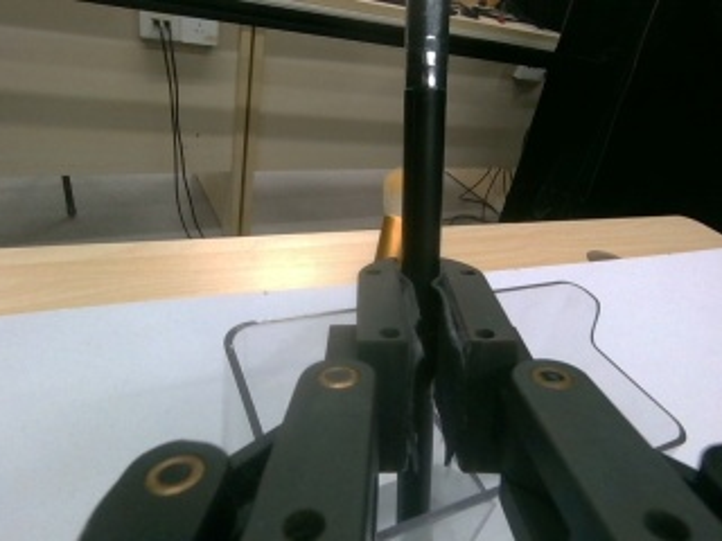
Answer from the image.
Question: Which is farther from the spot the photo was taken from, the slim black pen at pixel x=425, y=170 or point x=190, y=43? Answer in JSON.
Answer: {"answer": "point x=190, y=43"}

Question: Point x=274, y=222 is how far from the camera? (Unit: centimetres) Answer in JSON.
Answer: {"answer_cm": 172.9}

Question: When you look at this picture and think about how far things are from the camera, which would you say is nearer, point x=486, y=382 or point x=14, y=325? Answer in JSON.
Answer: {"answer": "point x=486, y=382"}

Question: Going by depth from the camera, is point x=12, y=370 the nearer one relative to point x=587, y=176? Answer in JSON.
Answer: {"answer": true}

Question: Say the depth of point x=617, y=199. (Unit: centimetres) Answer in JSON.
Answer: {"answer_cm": 147.1}

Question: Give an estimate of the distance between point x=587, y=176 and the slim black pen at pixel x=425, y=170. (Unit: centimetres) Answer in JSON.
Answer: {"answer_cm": 158.9}

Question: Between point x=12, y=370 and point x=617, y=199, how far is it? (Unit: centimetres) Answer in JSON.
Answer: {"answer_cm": 158.4}

